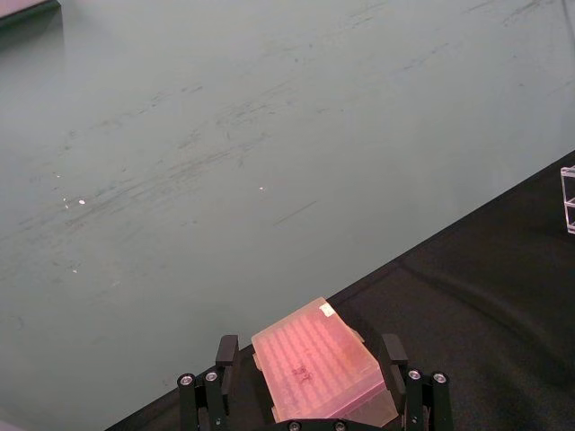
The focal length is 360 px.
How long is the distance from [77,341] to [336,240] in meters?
0.56

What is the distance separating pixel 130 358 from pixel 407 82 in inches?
32.38

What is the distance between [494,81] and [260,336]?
873 mm

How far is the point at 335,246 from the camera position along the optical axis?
2.672 feet

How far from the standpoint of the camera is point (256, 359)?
0.29 m

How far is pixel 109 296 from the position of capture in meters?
0.66

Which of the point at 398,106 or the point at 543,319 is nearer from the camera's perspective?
the point at 543,319

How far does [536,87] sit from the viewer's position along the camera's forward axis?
0.91 metres

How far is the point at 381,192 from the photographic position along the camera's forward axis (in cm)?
82.6

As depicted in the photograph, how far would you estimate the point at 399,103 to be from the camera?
0.79 meters

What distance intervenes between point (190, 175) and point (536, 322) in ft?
1.88

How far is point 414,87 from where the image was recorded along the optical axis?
0.79m

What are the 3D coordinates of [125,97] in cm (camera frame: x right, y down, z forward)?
(-28.4, -19.7, 61.0)

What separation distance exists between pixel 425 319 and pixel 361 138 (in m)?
0.52

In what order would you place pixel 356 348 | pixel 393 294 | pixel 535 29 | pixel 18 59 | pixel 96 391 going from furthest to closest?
pixel 535 29
pixel 96 391
pixel 18 59
pixel 393 294
pixel 356 348

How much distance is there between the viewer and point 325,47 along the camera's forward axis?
70.5cm

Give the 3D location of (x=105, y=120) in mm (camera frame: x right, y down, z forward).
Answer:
(-317, -155, 607)

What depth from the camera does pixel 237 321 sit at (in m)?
0.77

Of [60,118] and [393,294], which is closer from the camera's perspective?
[393,294]

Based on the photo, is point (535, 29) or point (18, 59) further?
point (535, 29)

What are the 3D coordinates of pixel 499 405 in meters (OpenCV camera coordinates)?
(0.141, 0.130, 0.234)

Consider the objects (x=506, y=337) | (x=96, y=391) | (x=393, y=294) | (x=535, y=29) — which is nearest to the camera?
(x=506, y=337)

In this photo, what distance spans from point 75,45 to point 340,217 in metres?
0.59
